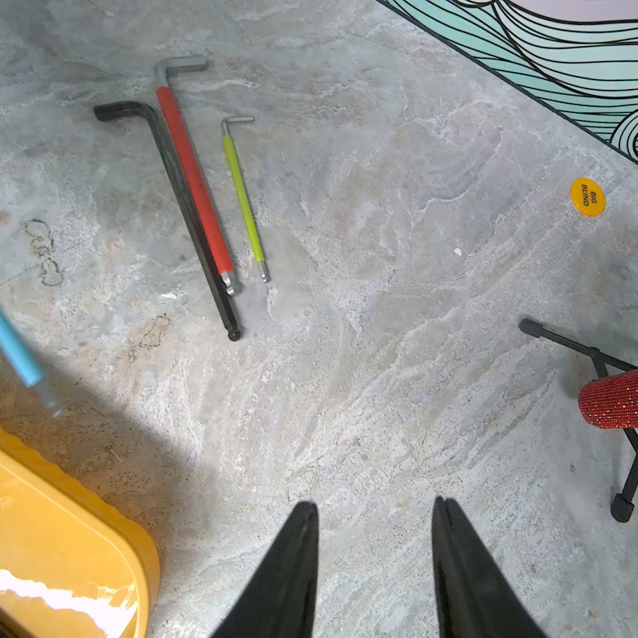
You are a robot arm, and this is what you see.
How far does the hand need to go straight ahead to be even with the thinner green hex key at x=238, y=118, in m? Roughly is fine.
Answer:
The thinner green hex key at x=238, y=118: 0.33 m.
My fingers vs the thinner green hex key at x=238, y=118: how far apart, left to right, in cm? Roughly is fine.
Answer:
Looks like 13 cm to the left.
